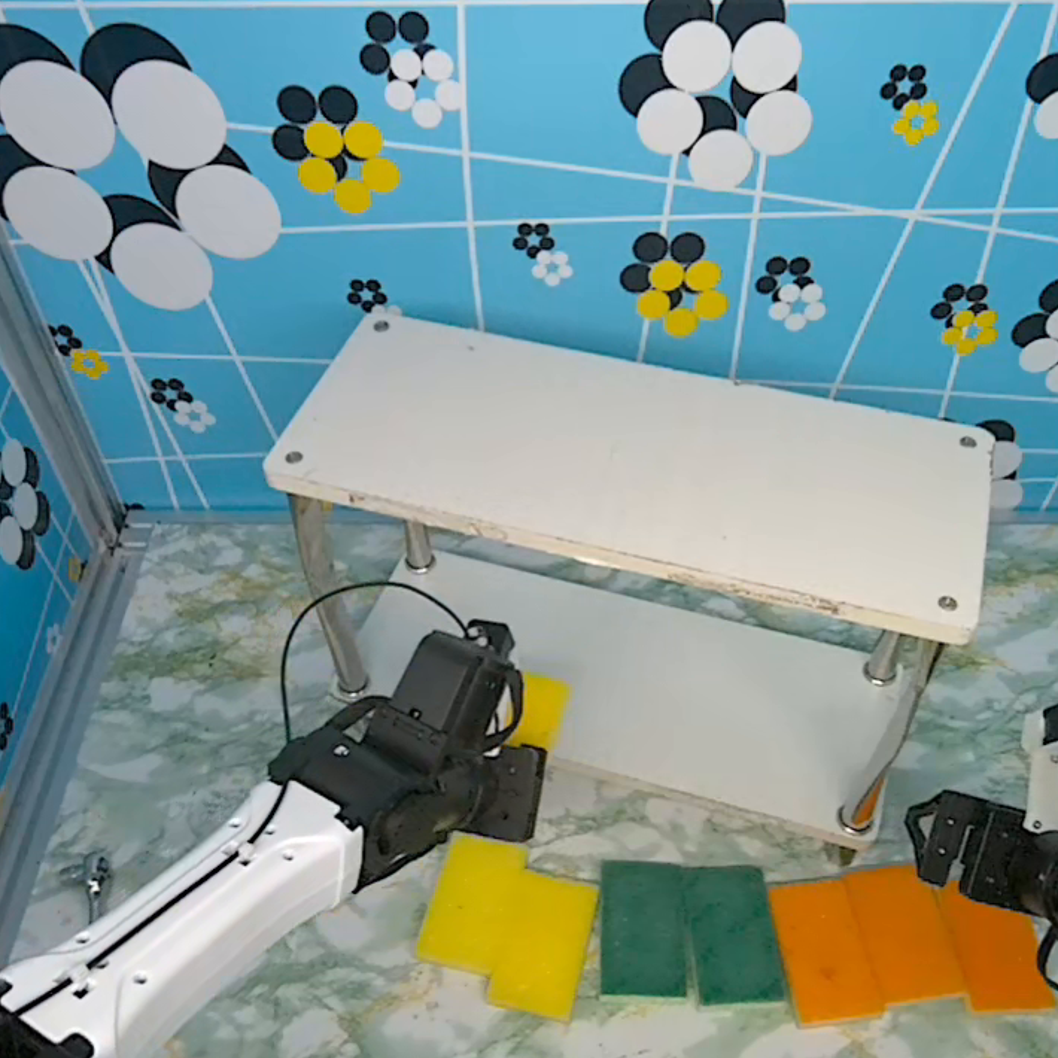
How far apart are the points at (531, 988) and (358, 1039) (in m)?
0.14
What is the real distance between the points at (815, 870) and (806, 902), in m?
0.05
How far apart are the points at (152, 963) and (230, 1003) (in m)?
0.46
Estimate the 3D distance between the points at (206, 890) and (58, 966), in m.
0.07
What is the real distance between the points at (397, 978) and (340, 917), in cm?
7.7
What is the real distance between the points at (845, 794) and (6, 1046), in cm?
67.3
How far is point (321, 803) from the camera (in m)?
0.57
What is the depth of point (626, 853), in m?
0.97
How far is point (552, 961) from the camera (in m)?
0.90
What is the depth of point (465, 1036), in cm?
87.3
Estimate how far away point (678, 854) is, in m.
0.97
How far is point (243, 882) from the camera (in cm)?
52.3
